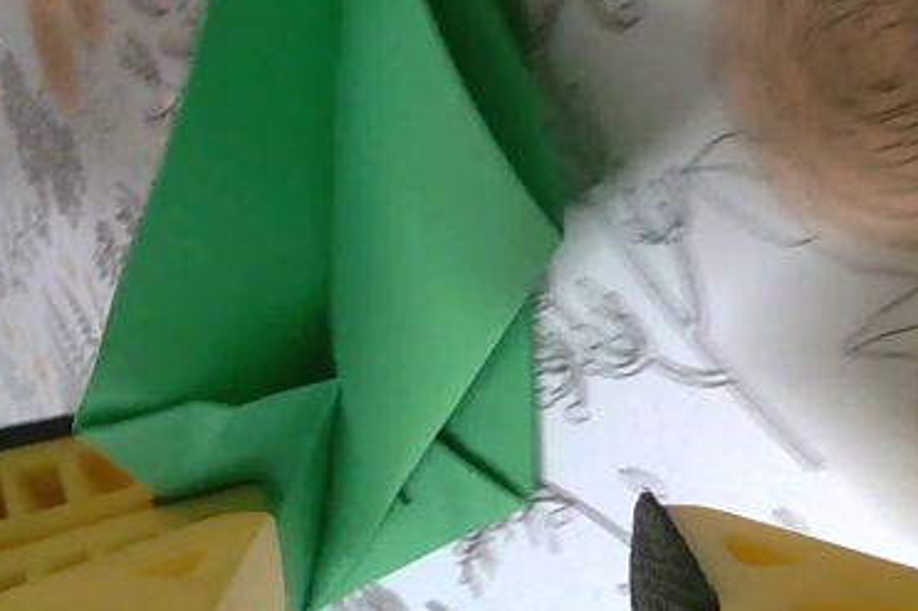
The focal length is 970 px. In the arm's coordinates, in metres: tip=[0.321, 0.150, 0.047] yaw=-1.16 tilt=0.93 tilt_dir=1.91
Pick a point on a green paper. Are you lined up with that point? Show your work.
Green paper: pixel (322, 327)
Spot straight below the gripper: (711, 412)
Offset right in the image ≈ -0.069 m
Offset up in the image ≈ -0.015 m, ignoring height (the point only appears above the landing spot because of the viewpoint)
Image right, in the arm's axes = (cos(yaw), sin(yaw)) = (cos(-1.16), sin(-1.16)) = (0.399, -0.917)
Image up, in the arm's axes = (-sin(yaw), cos(yaw)) = (0.917, 0.399)
Move = offset right × image right + offset up × image up = -0.069 × (0.399, -0.917) + (-0.015) × (0.917, 0.399) = (-0.041, 0.057) m
Target = tip + move = (0.321, 0.150) + (-0.041, 0.057) = (0.280, 0.207) m
Length of the move = √((-0.041)² + 0.057²) = 0.070 m
Lined up (within 0.02 m)? 0.070 ≥ 0.02, so no
